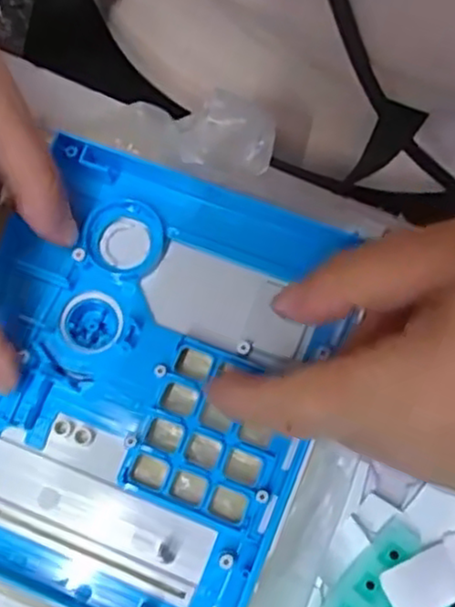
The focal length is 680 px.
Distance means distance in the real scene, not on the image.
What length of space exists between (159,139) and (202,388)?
102 mm

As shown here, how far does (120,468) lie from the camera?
0.811 ft

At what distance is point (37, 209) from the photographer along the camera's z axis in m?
0.239

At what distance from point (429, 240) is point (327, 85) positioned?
15.2 centimetres

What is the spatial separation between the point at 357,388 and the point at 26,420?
0.430ft

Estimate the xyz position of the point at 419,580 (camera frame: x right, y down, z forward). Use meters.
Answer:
(0.072, 0.105, 0.259)

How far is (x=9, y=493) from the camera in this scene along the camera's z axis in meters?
0.243

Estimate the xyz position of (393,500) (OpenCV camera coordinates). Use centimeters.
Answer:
(6.6, 8.0, 27.7)

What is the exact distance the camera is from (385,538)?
26.7cm

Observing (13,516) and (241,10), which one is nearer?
(13,516)

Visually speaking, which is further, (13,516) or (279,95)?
(279,95)

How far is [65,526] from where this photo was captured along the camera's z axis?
242mm

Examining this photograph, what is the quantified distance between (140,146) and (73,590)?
0.173 m

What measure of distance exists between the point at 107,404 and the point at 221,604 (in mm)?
83

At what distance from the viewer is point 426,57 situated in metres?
0.258

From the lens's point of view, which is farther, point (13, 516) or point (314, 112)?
point (314, 112)

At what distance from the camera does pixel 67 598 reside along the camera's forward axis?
233 millimetres

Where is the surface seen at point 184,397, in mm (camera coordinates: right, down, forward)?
(-17, 37, 261)

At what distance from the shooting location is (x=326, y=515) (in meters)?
0.251

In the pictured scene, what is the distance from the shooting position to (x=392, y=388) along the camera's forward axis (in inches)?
6.99
